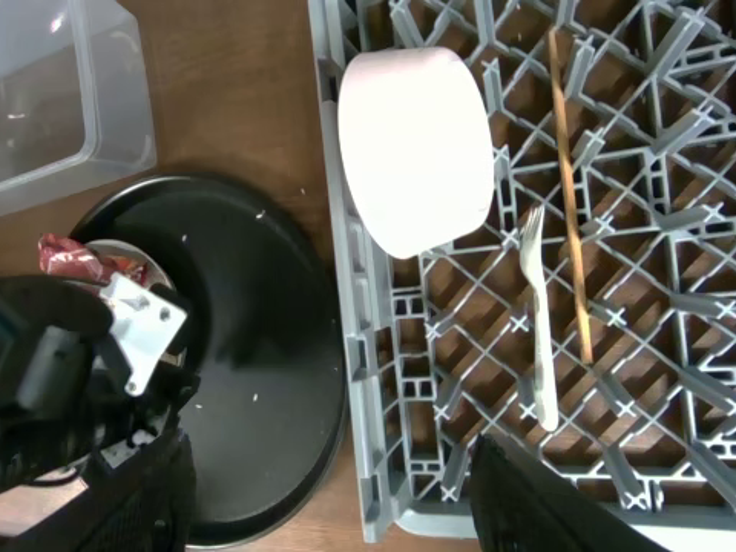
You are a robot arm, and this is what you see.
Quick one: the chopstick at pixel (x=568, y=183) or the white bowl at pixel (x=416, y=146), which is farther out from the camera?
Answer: the chopstick
